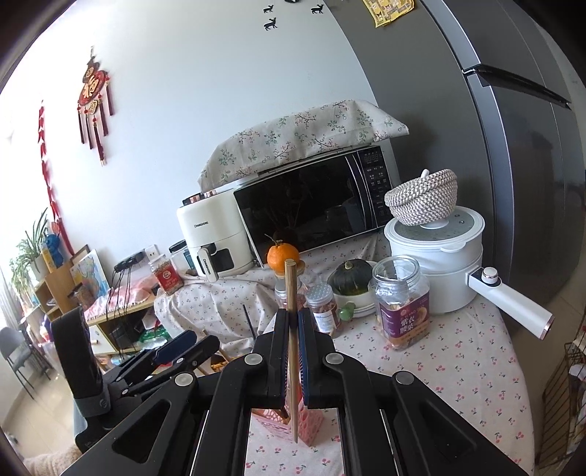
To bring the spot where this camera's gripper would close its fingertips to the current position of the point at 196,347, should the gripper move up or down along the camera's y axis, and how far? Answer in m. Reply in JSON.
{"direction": "down", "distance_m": 0.046}

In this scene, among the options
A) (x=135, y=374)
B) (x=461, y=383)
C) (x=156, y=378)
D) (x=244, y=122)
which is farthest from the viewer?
(x=244, y=122)

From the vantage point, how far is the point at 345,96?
2.475 ft

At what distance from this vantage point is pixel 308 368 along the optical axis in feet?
0.244

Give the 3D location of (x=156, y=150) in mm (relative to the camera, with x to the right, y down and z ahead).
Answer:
(-648, -503, 824)

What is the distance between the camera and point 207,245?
700 mm

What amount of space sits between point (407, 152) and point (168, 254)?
1.175 metres

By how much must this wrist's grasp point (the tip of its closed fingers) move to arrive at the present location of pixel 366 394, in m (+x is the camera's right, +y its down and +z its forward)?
(0.021, 0.005, -0.072)

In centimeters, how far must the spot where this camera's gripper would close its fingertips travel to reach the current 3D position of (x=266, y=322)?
64.0

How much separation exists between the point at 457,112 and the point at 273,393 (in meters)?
0.645

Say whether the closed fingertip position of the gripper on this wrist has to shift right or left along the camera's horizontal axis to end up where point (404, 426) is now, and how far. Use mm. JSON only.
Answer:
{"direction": "right", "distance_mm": 31}

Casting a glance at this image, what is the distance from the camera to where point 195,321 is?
754mm

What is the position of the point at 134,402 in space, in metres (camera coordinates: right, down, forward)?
(-0.114, 0.103, 0.104)

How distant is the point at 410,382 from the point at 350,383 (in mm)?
22

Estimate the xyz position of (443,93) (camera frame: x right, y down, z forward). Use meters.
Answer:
(0.381, -0.420, 0.365)

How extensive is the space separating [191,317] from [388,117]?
904 mm

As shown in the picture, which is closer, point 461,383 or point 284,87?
point 461,383

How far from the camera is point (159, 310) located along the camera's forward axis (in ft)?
2.490

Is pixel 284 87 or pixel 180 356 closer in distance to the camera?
pixel 180 356

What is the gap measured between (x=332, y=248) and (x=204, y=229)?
417mm

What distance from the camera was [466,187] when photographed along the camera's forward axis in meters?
0.459

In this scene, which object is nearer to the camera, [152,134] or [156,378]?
[156,378]

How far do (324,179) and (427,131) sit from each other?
376mm

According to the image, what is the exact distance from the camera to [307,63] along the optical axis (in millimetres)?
694

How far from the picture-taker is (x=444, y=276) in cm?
35.8

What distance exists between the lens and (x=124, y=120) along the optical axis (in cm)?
73.9

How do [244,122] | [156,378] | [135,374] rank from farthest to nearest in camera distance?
[244,122] > [135,374] > [156,378]
